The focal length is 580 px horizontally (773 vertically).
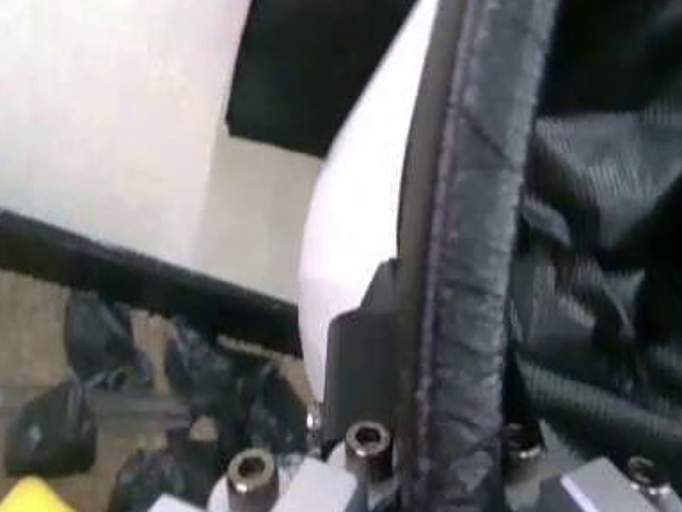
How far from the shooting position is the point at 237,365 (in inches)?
20.92

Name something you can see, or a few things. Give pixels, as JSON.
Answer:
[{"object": "trash bin", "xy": [370, 169]}]

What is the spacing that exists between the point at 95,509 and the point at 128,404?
2.52 inches

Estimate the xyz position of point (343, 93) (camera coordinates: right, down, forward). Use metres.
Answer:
(0.002, -0.071, 0.345)

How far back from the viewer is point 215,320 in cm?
52.8

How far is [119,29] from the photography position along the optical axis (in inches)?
14.21

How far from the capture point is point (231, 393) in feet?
1.69

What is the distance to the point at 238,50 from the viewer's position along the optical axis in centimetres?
34.1

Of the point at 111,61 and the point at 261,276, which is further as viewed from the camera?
the point at 261,276

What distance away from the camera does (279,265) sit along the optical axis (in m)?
0.50

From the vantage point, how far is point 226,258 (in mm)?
494

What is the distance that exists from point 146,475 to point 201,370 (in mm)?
87

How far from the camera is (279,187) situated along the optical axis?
0.45 m

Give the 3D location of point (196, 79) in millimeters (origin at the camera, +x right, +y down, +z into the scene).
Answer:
(-94, -86, 385)

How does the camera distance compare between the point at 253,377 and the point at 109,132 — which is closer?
the point at 109,132

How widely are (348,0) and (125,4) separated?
13.8 cm

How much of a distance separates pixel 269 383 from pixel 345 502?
0.47 meters
